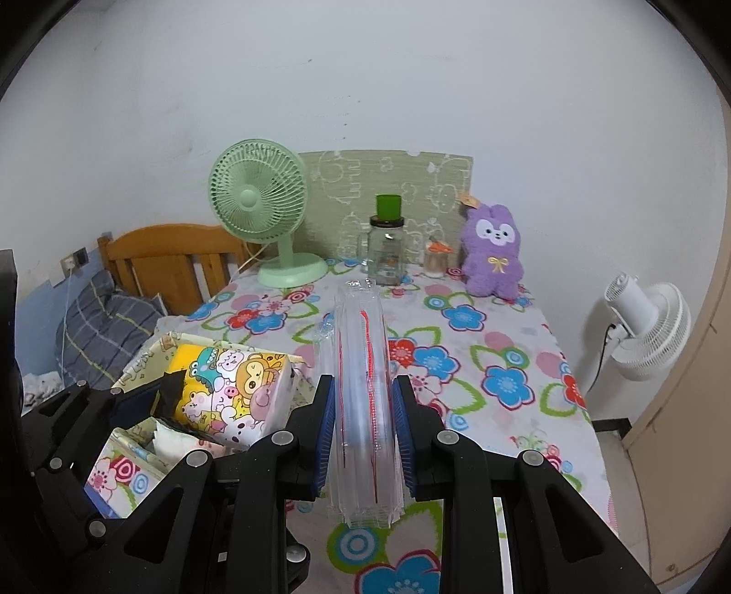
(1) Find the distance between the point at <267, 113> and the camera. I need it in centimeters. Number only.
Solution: 56.3
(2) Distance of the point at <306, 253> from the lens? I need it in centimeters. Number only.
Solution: 72.3
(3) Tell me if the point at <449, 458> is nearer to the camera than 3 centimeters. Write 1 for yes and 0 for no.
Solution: 0
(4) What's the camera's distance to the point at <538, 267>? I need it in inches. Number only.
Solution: 25.0
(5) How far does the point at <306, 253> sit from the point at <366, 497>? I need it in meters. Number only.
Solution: 0.685
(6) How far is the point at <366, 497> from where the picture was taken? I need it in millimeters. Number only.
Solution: 96
